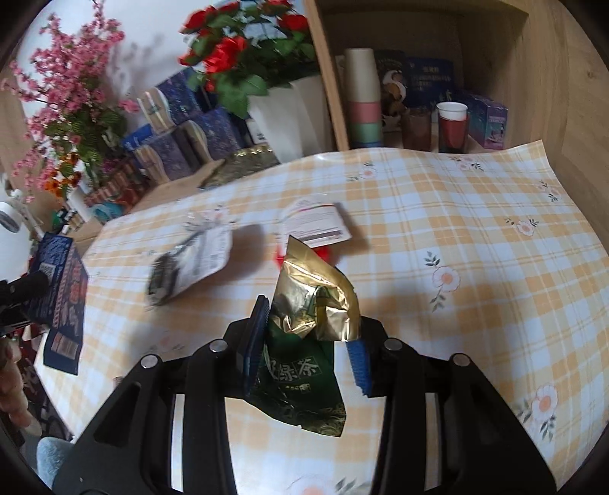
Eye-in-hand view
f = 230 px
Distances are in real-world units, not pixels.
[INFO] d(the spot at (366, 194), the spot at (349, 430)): 30 centimeters.
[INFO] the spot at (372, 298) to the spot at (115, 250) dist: 56 centimeters.
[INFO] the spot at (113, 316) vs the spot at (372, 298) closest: The spot at (372, 298).
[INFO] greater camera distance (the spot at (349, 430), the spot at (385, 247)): The spot at (385, 247).
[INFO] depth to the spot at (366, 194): 33 centimeters.
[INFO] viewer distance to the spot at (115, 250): 42 centimeters.
